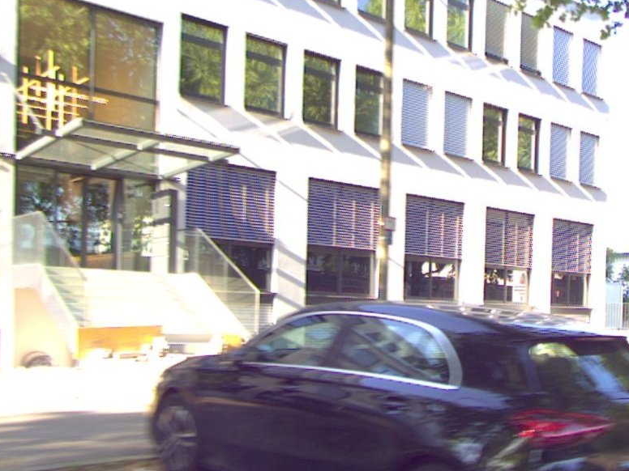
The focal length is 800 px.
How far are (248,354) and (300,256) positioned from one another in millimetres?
15897

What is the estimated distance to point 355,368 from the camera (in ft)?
15.1

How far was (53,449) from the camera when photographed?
20.5 feet

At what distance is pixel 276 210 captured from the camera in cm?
2107

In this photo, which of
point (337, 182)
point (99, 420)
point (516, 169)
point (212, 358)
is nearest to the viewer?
point (212, 358)

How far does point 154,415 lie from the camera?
20.9 ft

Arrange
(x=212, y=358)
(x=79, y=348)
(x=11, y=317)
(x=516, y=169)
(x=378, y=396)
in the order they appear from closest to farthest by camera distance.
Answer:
(x=378, y=396) → (x=212, y=358) → (x=79, y=348) → (x=11, y=317) → (x=516, y=169)

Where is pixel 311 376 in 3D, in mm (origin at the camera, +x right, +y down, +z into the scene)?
(-13, 825, 4840)

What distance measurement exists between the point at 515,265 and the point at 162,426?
22258mm

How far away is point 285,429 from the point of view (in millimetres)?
5032

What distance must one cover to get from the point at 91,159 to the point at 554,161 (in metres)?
16.9

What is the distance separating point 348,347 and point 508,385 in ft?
3.99

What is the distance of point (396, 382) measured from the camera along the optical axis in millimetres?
4319

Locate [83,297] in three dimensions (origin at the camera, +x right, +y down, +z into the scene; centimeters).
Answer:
(-423, 112, 1504)

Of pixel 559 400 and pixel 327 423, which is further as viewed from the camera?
pixel 327 423

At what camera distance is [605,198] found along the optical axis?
3007 centimetres

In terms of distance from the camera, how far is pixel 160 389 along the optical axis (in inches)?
250

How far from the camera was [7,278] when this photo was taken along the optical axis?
1686cm

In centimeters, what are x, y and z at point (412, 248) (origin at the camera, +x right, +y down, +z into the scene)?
(292, 40, 2392)

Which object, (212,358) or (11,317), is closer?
(212,358)

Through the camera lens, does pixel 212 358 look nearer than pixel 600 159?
Yes

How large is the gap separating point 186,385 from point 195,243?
38.6 ft

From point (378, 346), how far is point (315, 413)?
53 centimetres
